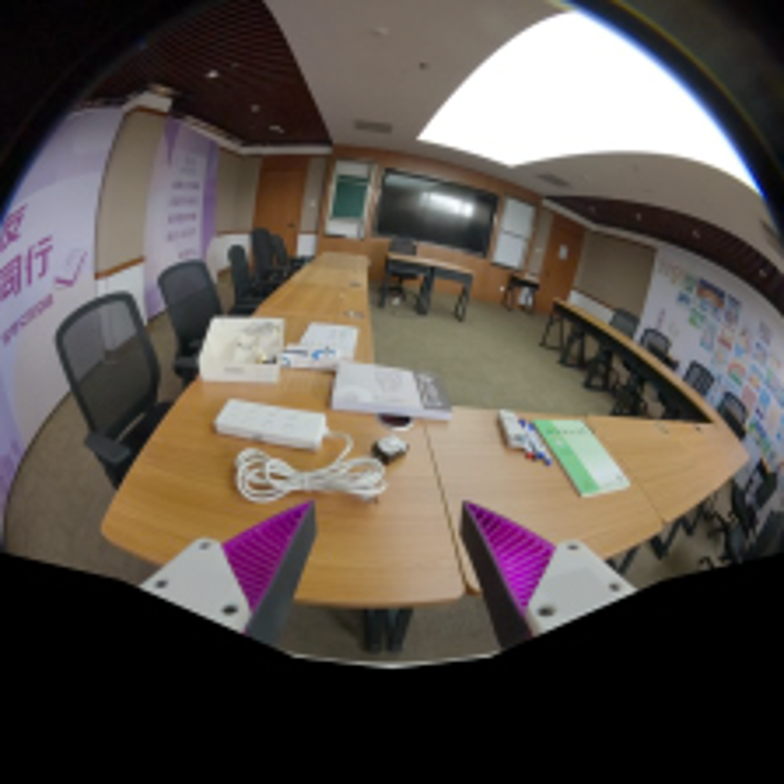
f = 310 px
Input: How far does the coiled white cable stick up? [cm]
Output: about 5.4 centimetres
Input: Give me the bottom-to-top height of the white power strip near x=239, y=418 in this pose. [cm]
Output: about 2.7 centimetres
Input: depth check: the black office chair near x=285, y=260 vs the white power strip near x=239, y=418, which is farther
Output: the black office chair
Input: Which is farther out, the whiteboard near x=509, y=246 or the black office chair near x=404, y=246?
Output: the whiteboard
